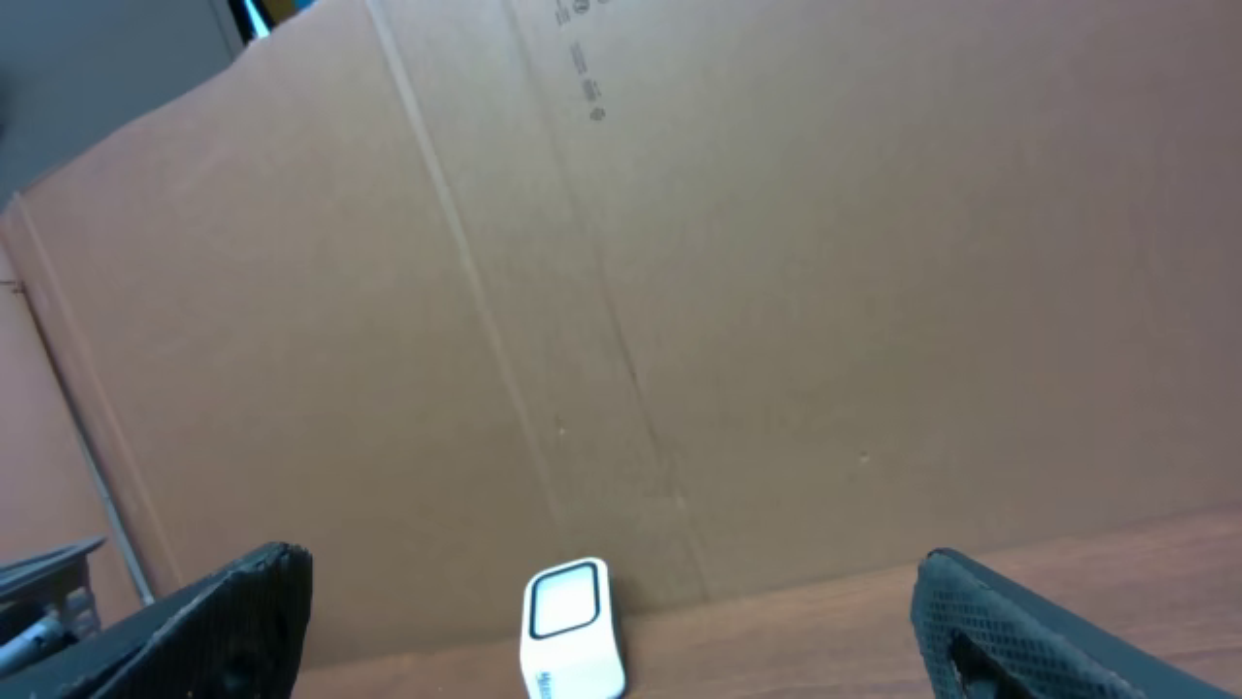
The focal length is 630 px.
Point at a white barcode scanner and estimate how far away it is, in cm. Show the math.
Location: (571, 643)
Opposite edges: (522, 640), (614, 625)
Size in the image = √((614 − 522)² + (640 − 625)²) = 93 px
True size ≈ 9.0 cm
Depth = focal length × true size / size in the image = 630 × 9.0 / 93 = 61.0 cm
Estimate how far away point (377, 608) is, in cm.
80.9
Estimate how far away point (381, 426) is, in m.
0.753
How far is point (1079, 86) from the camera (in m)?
0.504
